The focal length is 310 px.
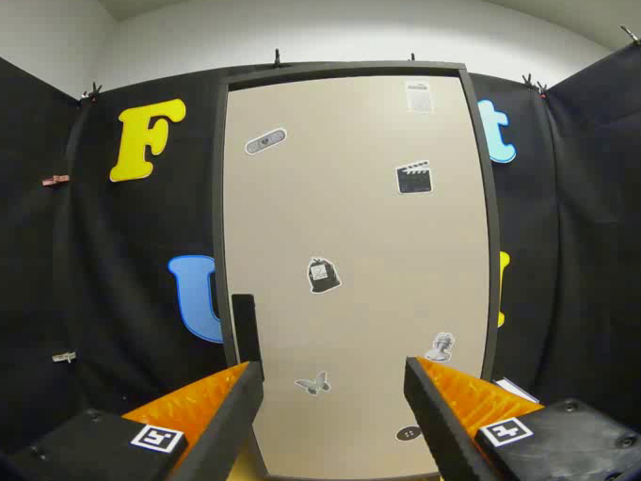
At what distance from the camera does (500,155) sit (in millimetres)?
894

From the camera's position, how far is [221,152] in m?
0.41

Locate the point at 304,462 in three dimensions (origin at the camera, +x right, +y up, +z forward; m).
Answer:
(-0.032, -0.438, 0.395)

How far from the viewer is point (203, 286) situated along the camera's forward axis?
0.82 meters

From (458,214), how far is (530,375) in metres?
1.03

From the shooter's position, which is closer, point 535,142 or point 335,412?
point 335,412

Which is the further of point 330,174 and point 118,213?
point 118,213

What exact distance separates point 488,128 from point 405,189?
803 millimetres

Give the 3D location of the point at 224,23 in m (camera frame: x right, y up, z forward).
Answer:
(-0.411, 1.029, 0.924)

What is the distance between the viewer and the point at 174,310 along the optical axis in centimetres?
82.6

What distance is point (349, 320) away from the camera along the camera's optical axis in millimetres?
382

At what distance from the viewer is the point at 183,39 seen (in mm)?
924

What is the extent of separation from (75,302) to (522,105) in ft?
5.84

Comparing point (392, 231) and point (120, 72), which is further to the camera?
point (120, 72)

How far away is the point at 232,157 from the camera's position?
0.41 m

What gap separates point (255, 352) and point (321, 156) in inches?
12.57

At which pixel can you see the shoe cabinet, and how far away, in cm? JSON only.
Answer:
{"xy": [357, 277], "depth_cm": 38.1}

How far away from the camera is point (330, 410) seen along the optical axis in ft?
1.27

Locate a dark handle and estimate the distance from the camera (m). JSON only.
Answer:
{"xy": [245, 328], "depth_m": 0.402}
